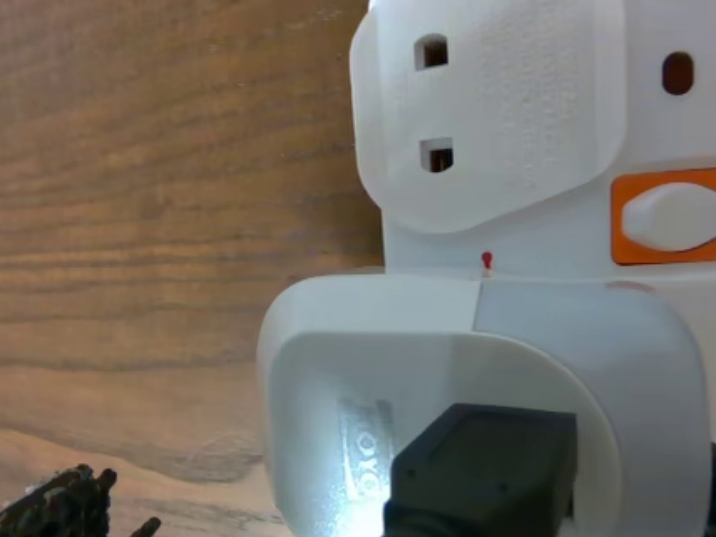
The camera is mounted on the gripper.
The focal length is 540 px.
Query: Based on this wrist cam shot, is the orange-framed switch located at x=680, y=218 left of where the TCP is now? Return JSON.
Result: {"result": false}
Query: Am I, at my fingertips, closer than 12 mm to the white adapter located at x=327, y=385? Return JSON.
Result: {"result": false}
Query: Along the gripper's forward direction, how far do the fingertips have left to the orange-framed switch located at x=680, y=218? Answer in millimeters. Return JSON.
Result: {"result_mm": 18}
